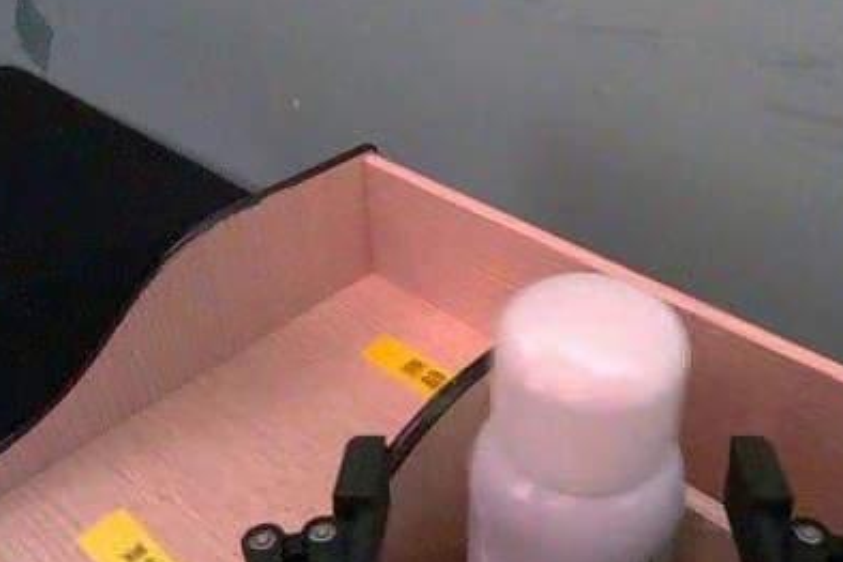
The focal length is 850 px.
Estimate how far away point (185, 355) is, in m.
0.28
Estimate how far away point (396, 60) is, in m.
0.43
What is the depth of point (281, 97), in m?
0.50
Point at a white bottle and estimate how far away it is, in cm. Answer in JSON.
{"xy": [578, 475], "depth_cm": 15.2}
